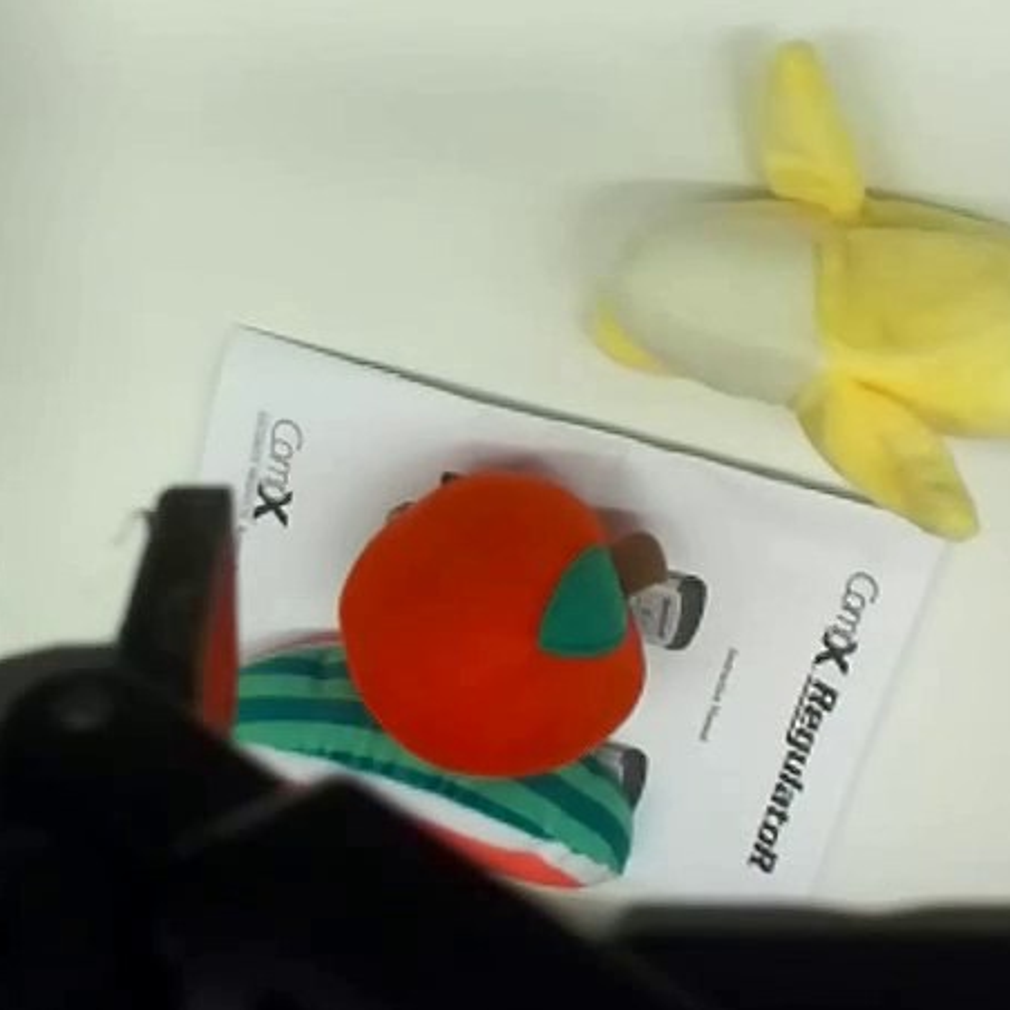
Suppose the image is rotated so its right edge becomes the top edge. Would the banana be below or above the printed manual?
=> above
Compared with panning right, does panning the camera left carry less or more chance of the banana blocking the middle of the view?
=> less
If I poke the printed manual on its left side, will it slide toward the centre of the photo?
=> no
